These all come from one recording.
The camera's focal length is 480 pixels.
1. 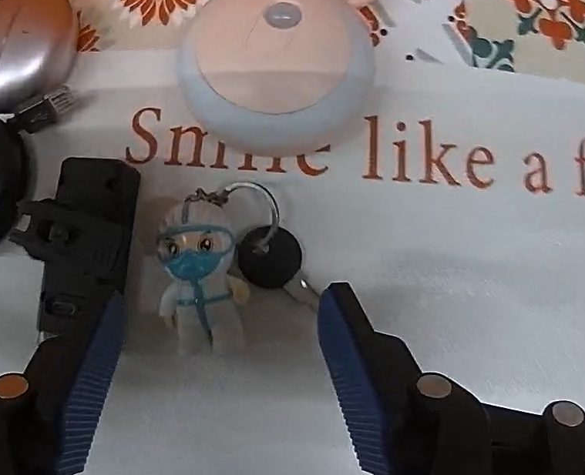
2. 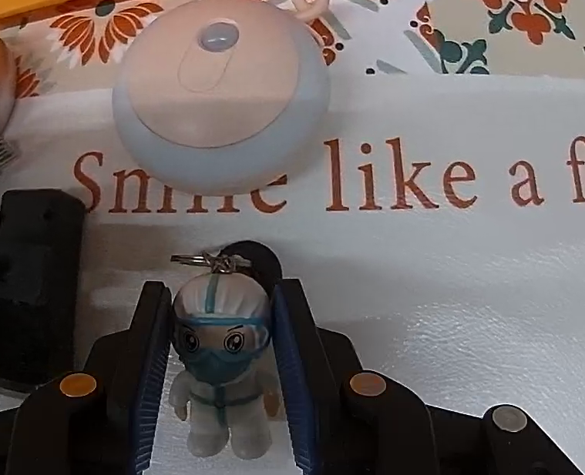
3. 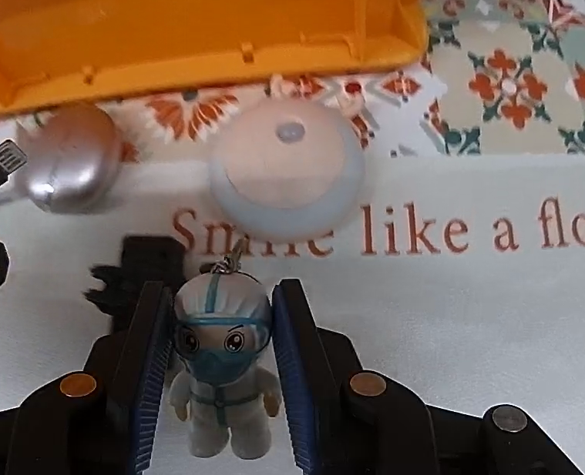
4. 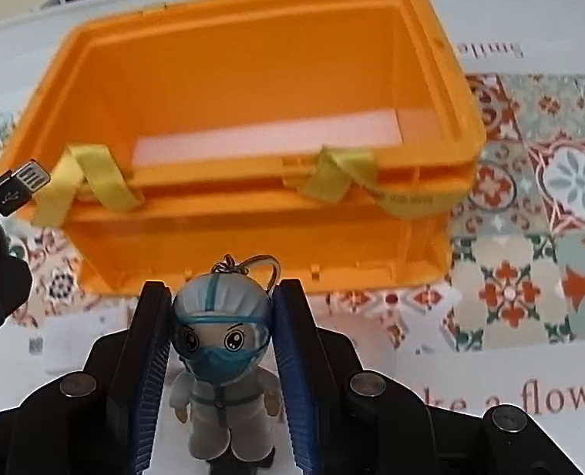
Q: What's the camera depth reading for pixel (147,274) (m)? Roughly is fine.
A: 0.36 m
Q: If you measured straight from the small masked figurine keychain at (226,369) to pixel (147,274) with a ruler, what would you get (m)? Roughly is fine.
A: 0.26 m
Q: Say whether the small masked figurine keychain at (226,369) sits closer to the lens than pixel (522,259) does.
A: Yes
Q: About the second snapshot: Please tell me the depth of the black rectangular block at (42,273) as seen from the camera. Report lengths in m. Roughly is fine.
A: 0.12 m
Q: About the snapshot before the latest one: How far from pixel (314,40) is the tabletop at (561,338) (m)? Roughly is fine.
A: 0.20 m
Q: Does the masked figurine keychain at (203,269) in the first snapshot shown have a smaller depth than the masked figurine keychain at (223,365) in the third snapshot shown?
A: No
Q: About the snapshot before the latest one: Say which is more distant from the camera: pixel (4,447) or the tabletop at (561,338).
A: The tabletop at (561,338)
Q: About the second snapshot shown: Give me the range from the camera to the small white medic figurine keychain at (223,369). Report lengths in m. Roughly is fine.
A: 0.11 m
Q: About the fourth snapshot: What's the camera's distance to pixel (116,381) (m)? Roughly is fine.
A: 0.08 m
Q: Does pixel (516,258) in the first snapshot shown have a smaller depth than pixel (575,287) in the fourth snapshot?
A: Yes
